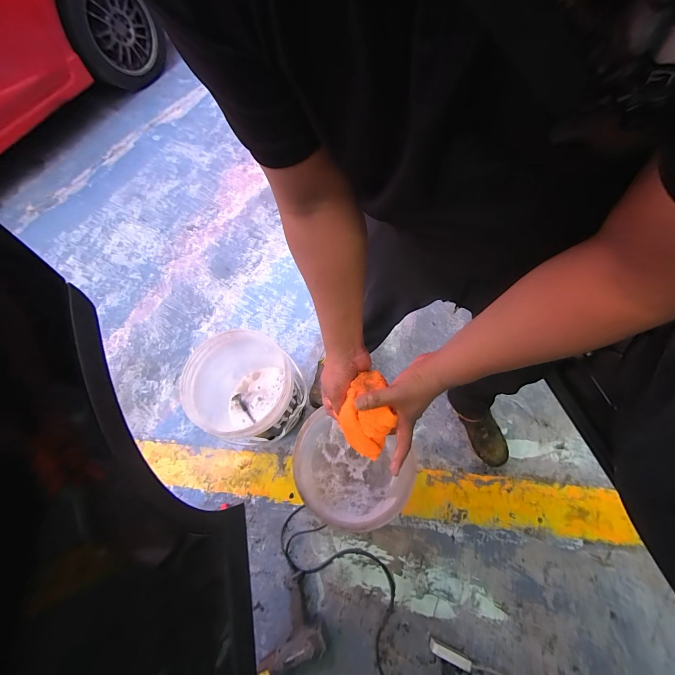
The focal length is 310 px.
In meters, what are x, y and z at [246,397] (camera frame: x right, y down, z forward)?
(-0.336, 0.222, 1.137)

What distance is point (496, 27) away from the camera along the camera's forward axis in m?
0.149

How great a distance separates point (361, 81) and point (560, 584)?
1.308m

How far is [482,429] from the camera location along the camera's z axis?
1.030 meters

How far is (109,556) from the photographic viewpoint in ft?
1.825

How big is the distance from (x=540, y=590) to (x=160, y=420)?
4.510 ft

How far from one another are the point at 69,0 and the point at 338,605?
3.014 metres

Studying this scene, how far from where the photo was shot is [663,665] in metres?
0.823

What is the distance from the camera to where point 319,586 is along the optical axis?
3.018 feet

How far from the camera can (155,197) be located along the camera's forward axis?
5.690ft

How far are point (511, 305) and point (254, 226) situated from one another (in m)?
1.466

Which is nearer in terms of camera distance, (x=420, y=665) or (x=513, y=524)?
(x=420, y=665)

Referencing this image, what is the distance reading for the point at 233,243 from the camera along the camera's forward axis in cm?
152.1

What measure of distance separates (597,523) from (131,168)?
9.041 feet

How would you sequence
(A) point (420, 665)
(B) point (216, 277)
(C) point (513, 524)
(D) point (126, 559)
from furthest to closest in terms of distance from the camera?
(B) point (216, 277)
(C) point (513, 524)
(A) point (420, 665)
(D) point (126, 559)

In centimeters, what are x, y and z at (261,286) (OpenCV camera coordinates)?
(-35.3, -23.7, 141.9)

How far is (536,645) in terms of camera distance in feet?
2.797

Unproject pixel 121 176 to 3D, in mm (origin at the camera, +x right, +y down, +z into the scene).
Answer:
(-1298, -969, 1846)

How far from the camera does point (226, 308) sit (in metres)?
1.373

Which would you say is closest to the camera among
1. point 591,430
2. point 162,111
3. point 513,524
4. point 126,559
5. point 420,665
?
point 126,559

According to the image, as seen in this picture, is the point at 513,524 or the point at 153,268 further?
the point at 153,268

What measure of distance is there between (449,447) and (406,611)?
1.615ft
